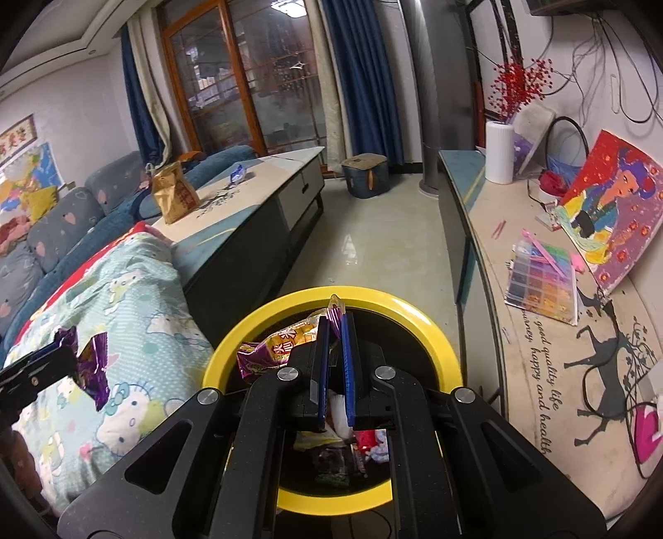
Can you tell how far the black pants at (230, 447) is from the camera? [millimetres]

I can't see the black pants here.

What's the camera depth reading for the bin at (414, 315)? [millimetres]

I'd say 282 mm.

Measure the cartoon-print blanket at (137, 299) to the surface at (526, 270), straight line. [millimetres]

Close to 645 mm.

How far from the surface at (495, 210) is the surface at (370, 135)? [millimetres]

roughly 1431 mm

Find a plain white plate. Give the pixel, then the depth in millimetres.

I can't answer that: there isn't a plain white plate in the photo.

